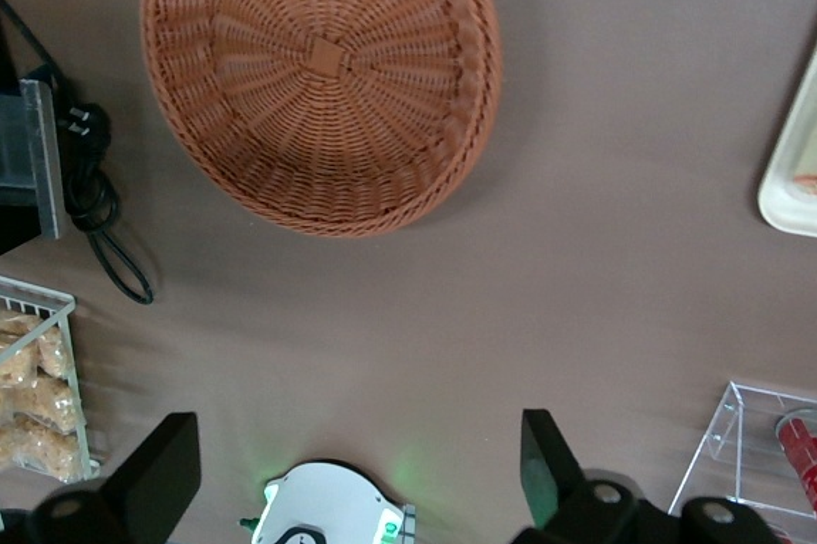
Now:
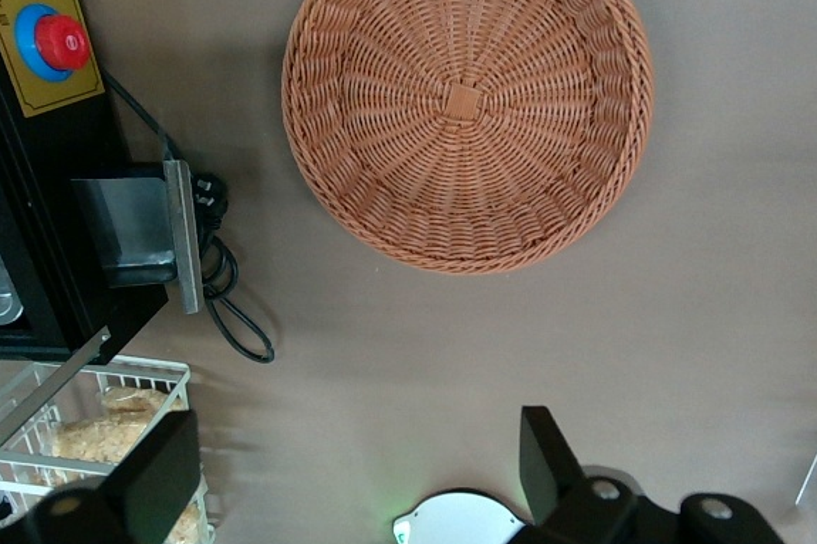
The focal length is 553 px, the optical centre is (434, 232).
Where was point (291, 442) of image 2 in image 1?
[172, 389]
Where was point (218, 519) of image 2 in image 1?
[104, 456]
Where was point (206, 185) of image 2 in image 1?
[83, 114]
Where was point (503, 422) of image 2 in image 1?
[375, 396]
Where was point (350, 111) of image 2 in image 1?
[221, 56]
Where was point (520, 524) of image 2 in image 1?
[387, 504]
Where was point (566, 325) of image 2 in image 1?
[435, 307]
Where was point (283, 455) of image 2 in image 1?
[164, 400]
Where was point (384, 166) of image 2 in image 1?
[253, 117]
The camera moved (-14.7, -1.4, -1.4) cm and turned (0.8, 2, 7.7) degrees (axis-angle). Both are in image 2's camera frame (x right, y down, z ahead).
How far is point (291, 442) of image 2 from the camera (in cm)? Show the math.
Match in image 1: (172, 389)
Lens distortion: small
With the camera's turn undone = (172, 389) rotated by (-0.8, -2, -7.7) degrees = (171, 436)
Parallax in x = 171 − 291 = -120 px
Pixels from centre = 171 − 434 = -263 px
Depth = (focal length × move right − pixels from centre × move ahead) / parallax = (553 × (-14.7) − (-263) × (-1.4)) / (-120) = (-8129.1 − 368.2) / (-120) = -8497.3 / (-120) = 70.8 cm
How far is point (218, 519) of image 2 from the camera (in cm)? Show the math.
Match in image 1: (104, 456)
Lens distortion: small
With the camera's turn undone = (104, 456) rotated by (-0.8, -2, -7.7) degrees = (110, 515)
Parallax in x = 110 − 218 = -108 px
Pixels from centre = 110 − 434 = -324 px
Depth = (focal length × move right − pixels from centre × move ahead) / parallax = (553 × (-14.7) − (-324) × (-1.4)) / (-108) = (-8129.1 − 453.6) / (-108) = -8582.7 / (-108) = 79.5 cm
